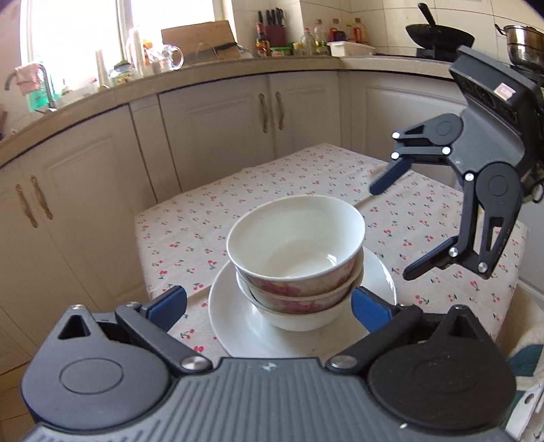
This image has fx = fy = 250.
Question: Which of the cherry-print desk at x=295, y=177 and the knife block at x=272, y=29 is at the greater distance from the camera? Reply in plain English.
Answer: I'd go with the knife block.

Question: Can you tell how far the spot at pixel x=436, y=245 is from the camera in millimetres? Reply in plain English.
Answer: Its depth is about 313 mm.

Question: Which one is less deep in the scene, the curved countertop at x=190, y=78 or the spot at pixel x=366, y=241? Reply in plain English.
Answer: The closer one is the spot at pixel x=366, y=241.

